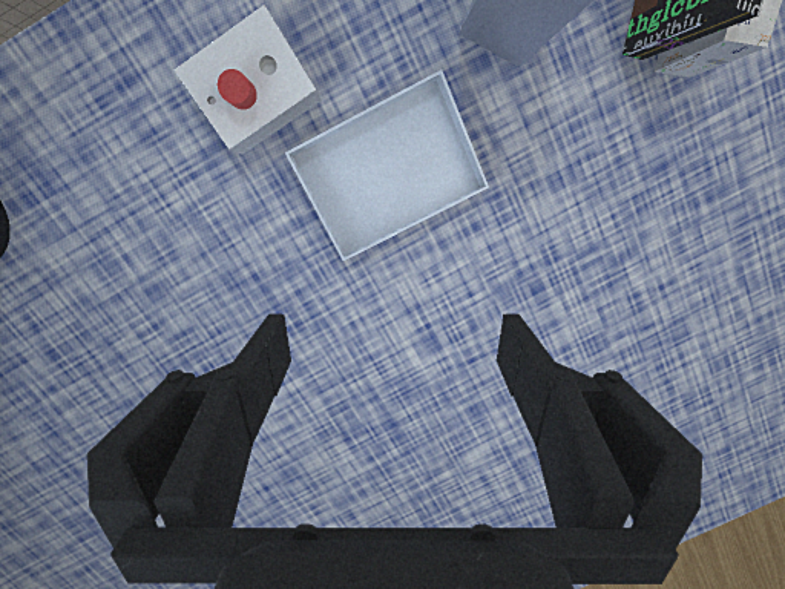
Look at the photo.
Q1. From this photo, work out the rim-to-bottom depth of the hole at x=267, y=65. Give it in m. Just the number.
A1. 0.006

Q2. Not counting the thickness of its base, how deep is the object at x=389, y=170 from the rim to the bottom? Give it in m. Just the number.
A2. 0.016

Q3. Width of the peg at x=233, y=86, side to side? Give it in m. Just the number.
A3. 0.021

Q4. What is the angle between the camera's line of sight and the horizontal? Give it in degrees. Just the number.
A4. 75

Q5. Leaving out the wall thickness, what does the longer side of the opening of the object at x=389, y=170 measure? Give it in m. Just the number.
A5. 0.133

